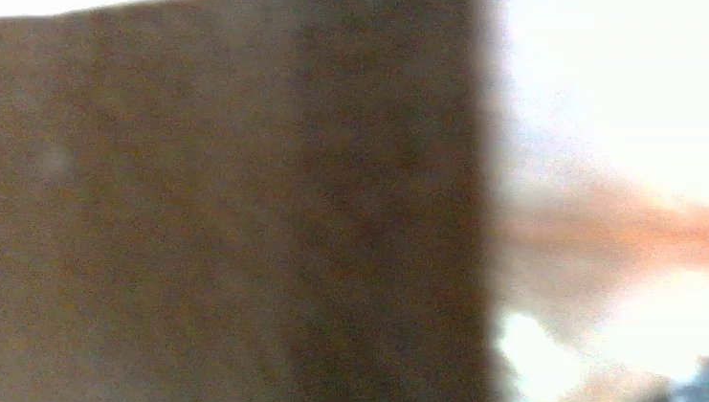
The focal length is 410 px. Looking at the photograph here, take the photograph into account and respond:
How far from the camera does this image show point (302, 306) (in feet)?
0.36

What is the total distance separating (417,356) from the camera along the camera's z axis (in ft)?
0.34

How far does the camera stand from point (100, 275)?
0.358 feet

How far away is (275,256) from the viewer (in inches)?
4.48

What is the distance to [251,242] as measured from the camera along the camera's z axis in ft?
0.38

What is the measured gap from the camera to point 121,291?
0.357ft
